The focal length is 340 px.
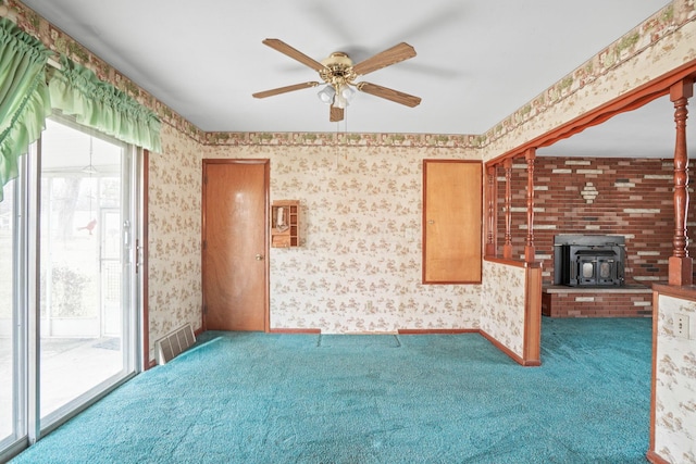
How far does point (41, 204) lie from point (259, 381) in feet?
6.20

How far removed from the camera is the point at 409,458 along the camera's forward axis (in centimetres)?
185

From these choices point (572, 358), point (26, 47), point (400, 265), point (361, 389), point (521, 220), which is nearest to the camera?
point (26, 47)

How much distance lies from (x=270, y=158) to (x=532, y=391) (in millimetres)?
3429

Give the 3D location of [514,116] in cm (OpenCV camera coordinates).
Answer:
(163, -112, 334)

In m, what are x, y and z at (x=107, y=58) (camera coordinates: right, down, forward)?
(-1.65, -1.19, 2.35)

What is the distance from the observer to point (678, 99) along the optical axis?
175cm

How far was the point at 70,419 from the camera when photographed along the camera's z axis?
2199 millimetres

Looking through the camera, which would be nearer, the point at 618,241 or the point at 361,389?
the point at 361,389

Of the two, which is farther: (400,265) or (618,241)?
(618,241)

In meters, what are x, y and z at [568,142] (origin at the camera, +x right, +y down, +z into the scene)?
(2.65, -1.07, 4.12)

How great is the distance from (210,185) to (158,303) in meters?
1.52

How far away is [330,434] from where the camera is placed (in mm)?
2059

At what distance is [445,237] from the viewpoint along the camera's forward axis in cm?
405

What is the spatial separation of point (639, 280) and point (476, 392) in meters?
4.05

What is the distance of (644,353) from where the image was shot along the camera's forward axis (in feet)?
10.9

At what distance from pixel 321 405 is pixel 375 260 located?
1.96 meters

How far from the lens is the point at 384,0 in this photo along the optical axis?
5.72 feet

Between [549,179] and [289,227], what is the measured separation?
3710 mm

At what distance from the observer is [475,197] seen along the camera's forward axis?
4066 millimetres

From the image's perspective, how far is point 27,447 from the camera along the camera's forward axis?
1937 mm

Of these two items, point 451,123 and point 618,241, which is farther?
point 618,241

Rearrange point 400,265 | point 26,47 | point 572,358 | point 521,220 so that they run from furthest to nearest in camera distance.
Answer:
1. point 521,220
2. point 400,265
3. point 572,358
4. point 26,47
